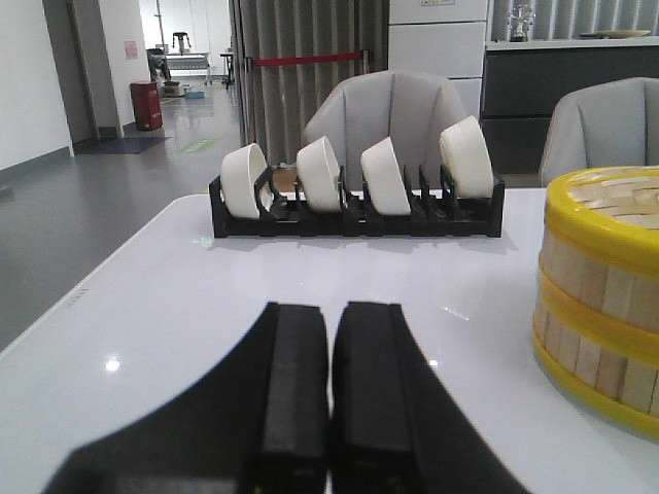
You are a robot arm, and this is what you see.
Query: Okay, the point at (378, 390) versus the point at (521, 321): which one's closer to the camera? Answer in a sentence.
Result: In the depth comparison of the point at (378, 390) and the point at (521, 321), the closer one is the point at (378, 390).
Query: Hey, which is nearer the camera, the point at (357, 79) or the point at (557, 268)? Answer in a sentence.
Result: Of the point at (357, 79) and the point at (557, 268), the lower depth value goes to the point at (557, 268).
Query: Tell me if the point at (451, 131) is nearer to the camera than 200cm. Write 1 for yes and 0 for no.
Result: 1
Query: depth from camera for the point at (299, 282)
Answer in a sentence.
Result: As far as I can tell, the point at (299, 282) is 58.6cm from the camera.
